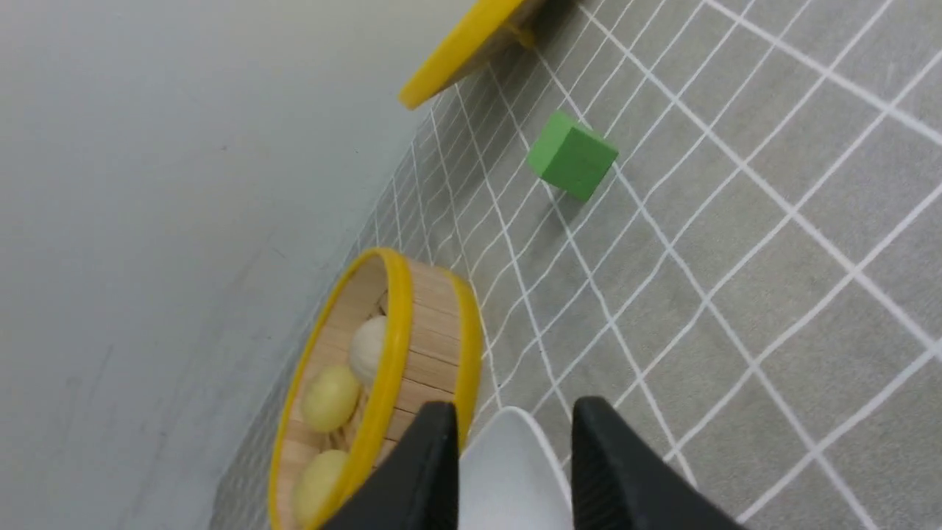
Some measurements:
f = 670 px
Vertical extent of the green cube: 3.5 cm
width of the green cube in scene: 4.6 cm
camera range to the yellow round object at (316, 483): 46.5 cm
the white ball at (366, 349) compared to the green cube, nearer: the green cube
